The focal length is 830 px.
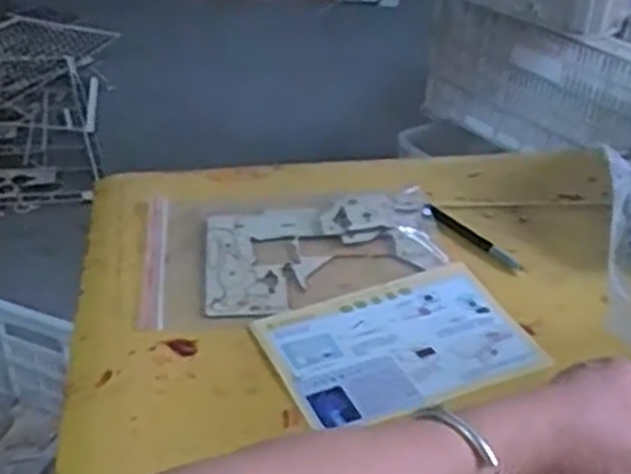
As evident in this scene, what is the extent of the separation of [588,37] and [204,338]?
111.0 centimetres

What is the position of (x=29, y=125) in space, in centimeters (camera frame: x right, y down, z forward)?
(-93.8, -36.5, 268.6)

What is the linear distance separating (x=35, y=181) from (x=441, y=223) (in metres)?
1.819

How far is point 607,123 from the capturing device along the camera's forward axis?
1.661 meters

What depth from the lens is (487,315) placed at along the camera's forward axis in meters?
0.719

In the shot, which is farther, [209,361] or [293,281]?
[293,281]

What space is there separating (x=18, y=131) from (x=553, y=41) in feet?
5.722

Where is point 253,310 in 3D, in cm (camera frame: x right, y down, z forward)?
(-5.4, 6.3, 71.5)

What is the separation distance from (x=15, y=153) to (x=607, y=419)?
232.5 cm

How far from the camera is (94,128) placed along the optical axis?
286.1 cm

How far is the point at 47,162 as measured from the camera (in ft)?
8.152

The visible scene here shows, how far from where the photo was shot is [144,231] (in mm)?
813

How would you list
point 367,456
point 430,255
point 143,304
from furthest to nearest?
point 430,255
point 143,304
point 367,456

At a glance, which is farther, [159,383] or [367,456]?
[159,383]

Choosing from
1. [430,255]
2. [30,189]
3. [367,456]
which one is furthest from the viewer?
[30,189]

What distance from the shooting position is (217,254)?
0.778 metres

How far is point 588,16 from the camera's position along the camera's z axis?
1478 mm

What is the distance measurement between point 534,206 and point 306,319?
0.305 m

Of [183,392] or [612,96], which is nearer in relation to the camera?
[183,392]

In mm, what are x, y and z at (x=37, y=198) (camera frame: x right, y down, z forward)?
(-791, -109, 2326)

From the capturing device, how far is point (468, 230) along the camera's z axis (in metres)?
0.823

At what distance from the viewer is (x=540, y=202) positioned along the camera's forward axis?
0.877 m

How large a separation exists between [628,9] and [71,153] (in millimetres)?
1734
